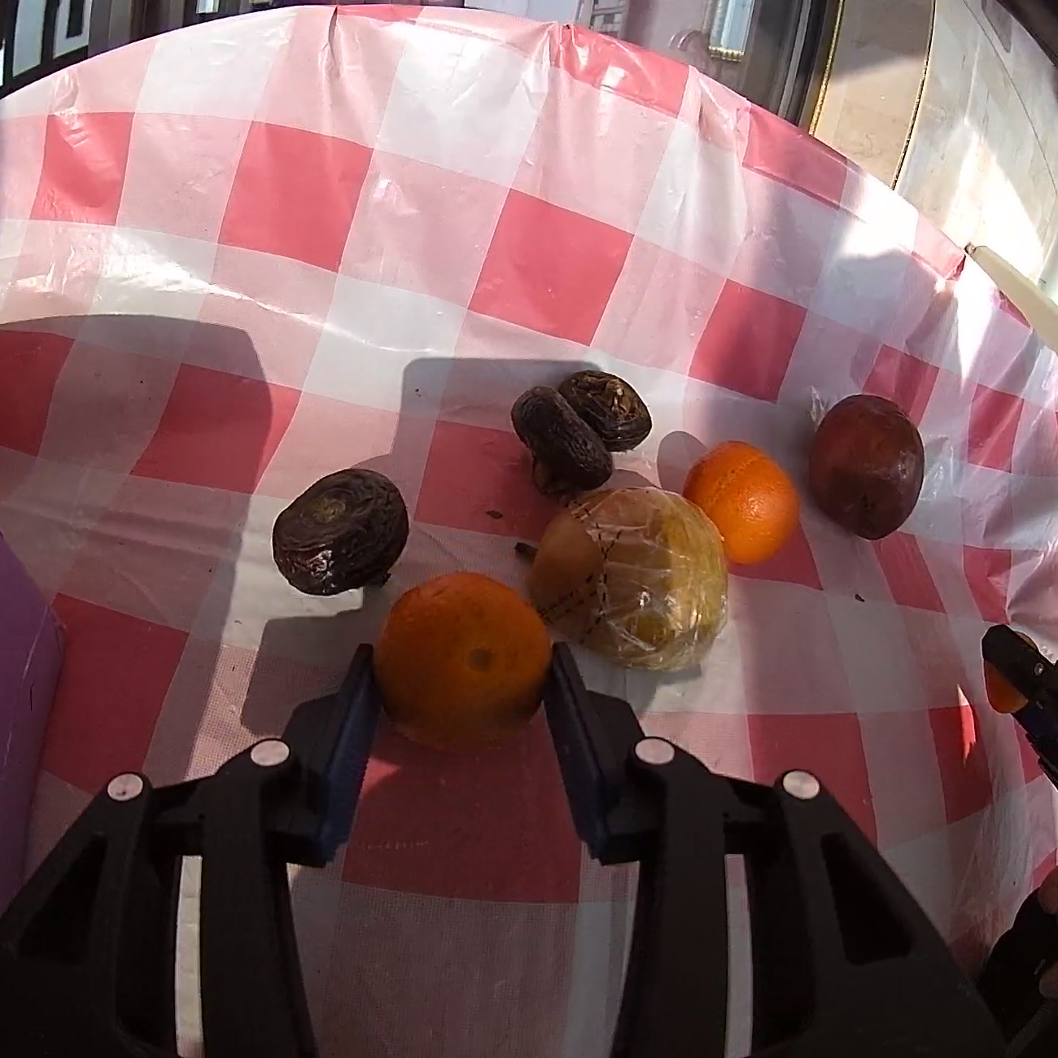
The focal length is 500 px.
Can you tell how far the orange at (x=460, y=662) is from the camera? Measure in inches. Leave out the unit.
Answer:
3.8
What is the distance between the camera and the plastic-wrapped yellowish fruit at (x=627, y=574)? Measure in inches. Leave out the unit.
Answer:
5.0
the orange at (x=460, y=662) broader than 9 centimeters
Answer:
No
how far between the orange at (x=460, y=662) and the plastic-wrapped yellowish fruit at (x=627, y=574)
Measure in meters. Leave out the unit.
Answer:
0.055
